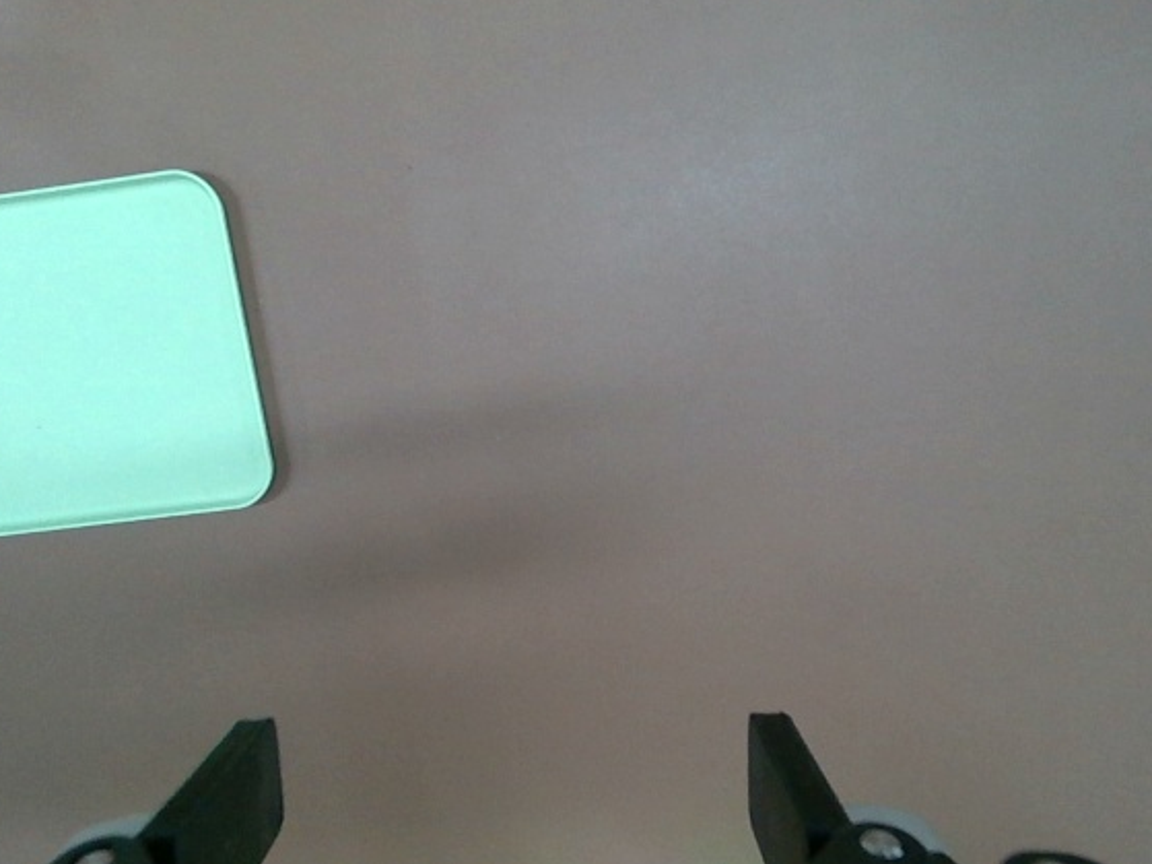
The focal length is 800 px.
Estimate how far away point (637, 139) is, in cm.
58.5
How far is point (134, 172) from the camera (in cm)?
60.5
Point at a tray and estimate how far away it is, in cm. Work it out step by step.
Pixel: (79, 372)
Edges: (51, 188), (90, 524)
Apparent size = √((90 - 51)² + (524 - 188)²) = 338 px
Actual size ≈ 27.0 cm
Distance from the camera = focal length × actual size / apparent size = 800 × 27.0 / 338 = 63.9 cm
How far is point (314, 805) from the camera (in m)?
0.71
